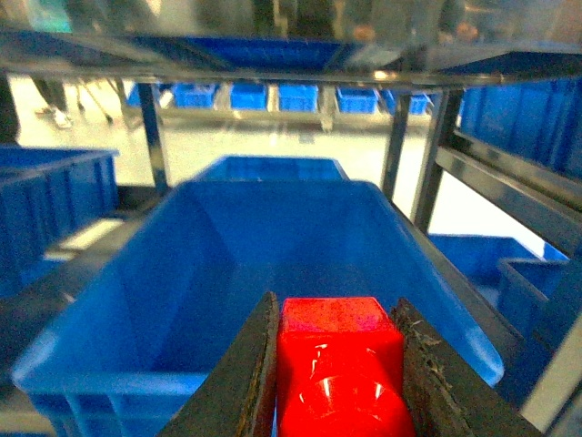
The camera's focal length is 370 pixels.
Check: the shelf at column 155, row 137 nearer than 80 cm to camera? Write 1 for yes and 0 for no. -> 0
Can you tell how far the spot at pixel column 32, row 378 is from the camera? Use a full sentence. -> Along the camera's viewing axis, the spot at pixel column 32, row 378 is 22.2 cm out.
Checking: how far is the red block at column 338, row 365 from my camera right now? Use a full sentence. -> The estimated depth of the red block at column 338, row 365 from the camera is 7.7 cm.
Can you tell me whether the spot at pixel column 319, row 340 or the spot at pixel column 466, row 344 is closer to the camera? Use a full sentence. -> Depth-wise, of the spot at pixel column 319, row 340 and the spot at pixel column 466, row 344, the nearer is the spot at pixel column 319, row 340.
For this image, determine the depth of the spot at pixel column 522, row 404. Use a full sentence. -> As far as I can tell, the spot at pixel column 522, row 404 is 37.8 cm from the camera.
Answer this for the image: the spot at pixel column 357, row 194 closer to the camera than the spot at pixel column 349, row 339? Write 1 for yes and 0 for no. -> 0
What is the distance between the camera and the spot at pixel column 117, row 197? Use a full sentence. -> The estimated depth of the spot at pixel column 117, row 197 from the camera is 103.6 cm.
